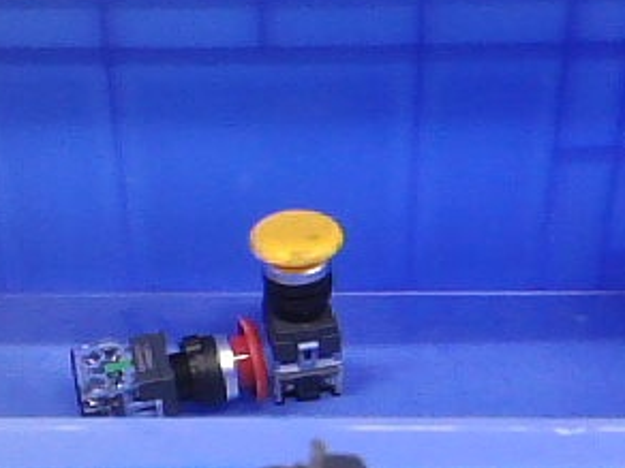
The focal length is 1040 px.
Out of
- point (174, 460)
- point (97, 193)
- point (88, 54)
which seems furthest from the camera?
point (97, 193)

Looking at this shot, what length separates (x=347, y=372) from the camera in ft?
1.515

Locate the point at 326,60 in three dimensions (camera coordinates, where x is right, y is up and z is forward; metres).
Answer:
(0.006, 0.076, 0.460)

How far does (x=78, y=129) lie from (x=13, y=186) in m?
0.044

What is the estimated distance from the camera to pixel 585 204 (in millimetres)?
489

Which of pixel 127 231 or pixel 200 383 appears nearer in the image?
pixel 200 383

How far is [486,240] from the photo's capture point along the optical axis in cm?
49.9

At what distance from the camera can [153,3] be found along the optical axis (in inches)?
17.73

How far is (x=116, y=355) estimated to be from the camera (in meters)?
0.432

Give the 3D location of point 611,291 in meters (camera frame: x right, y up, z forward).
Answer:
(0.145, -0.028, 0.510)

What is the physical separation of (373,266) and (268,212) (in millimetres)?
58

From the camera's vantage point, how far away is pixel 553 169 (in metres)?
0.482

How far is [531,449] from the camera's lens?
17.8 centimetres

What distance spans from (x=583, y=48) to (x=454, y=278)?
125 millimetres

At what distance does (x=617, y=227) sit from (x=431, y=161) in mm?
95

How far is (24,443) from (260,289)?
13.18 inches

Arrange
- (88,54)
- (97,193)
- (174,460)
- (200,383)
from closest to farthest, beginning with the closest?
(174,460), (200,383), (88,54), (97,193)

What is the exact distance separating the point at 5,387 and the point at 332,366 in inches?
5.62

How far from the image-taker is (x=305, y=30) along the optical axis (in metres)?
0.454

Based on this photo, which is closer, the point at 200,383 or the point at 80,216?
the point at 200,383

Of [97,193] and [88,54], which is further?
[97,193]

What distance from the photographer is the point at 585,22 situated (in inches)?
17.74

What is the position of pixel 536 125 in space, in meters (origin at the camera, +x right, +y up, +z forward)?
(0.100, 0.049, 0.472)
